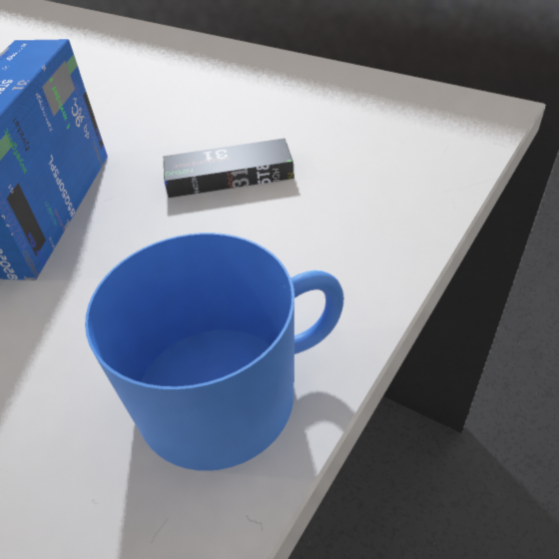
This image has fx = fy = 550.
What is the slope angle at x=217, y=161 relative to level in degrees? 0
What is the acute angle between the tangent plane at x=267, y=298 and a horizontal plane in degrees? 87
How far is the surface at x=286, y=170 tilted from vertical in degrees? 0
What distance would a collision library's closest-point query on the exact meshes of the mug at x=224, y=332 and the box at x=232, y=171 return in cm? 14.7
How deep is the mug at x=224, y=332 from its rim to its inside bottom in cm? 7.4
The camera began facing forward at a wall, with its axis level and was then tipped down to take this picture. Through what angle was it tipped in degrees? 45
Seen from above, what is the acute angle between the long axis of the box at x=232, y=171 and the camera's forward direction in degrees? 84
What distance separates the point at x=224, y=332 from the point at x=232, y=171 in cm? 15.4
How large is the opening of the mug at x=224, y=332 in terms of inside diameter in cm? 9.3
